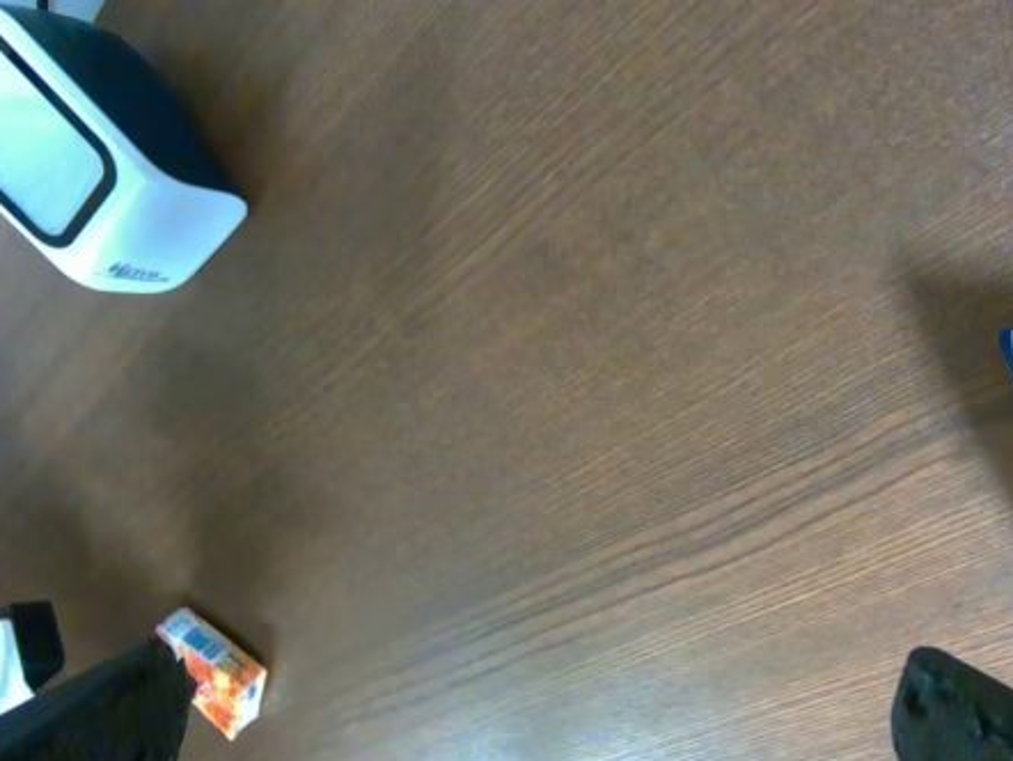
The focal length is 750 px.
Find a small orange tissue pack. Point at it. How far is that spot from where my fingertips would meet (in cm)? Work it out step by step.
Where the fingertips would meet: at (535, 684), depth ~ 9.5 cm
Small orange tissue pack: at (230, 675), depth ~ 46.3 cm
Ahead = object depth - fingertip depth = 46.3 - 9.5 = 36.8 cm
Right of the fingertips ~ -19.2 cm
Down from the fingertips ~ 13.0 cm
Distance = sqrt(ahead**2 + right**2 + down**2) = sqrt(36.8**2 + (-19.2)**2 + 13.0**2) = 43.5 cm
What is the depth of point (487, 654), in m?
0.401
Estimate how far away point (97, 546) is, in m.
0.525
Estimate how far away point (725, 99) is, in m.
0.286
